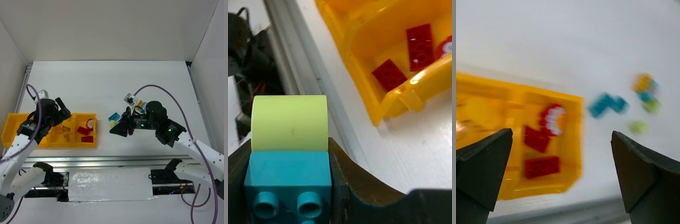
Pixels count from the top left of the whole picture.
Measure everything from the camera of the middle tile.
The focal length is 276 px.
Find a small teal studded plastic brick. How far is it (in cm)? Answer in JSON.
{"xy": [287, 211], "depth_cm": 9.9}
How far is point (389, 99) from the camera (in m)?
0.303
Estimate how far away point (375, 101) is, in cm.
34.4
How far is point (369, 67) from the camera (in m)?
0.395
